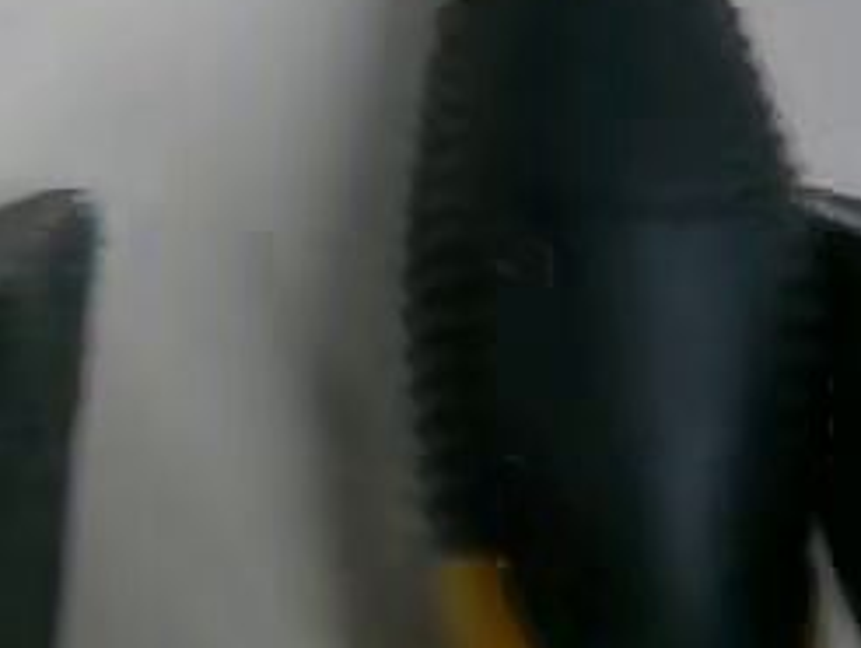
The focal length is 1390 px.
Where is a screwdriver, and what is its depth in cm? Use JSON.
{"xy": [614, 271], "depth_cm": 8.1}
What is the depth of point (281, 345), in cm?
9.5
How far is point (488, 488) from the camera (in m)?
0.09
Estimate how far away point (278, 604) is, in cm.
9.0
